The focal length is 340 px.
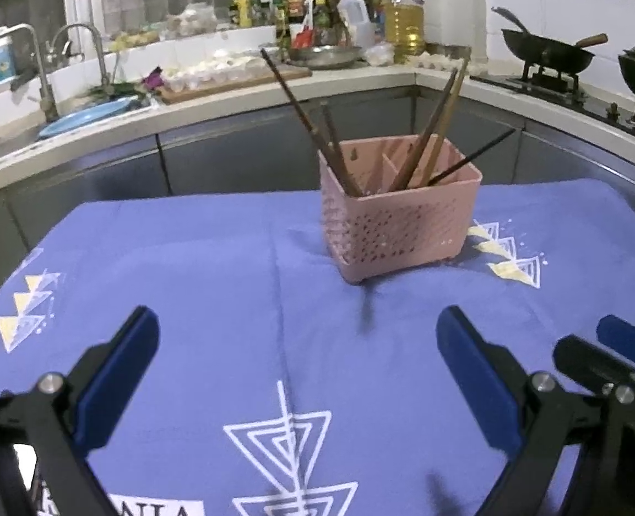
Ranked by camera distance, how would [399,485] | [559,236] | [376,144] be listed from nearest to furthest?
1. [399,485]
2. [376,144]
3. [559,236]

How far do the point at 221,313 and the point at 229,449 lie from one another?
0.468ft

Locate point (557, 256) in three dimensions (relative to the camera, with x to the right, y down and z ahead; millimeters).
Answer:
(326, 8, 379)

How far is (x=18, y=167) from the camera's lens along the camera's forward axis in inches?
18.75

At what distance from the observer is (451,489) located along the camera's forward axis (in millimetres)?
193

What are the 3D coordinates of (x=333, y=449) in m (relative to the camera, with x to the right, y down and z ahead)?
(0.014, 0.144, 0.227)

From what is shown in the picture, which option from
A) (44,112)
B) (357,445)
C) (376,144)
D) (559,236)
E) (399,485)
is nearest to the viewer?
(399,485)

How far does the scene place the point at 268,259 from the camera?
39.1 cm

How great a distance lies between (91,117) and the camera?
631mm

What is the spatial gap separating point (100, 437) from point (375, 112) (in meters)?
0.985

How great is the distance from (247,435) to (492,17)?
154.4 cm

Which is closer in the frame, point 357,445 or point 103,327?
point 357,445

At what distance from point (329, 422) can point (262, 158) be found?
670 mm

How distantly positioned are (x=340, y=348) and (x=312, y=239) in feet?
0.544

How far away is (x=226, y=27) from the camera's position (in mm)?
1037

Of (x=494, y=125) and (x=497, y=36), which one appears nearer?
(x=494, y=125)

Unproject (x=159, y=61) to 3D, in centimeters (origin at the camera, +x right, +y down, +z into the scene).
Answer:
(-54.2, -66.9, 93.8)

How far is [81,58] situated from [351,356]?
4.214 ft

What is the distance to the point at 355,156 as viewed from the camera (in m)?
0.370

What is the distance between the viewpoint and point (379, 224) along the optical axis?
0.322 meters

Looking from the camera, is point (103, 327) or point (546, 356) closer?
point (546, 356)

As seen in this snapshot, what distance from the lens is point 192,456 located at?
0.705 feet

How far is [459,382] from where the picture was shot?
97 millimetres
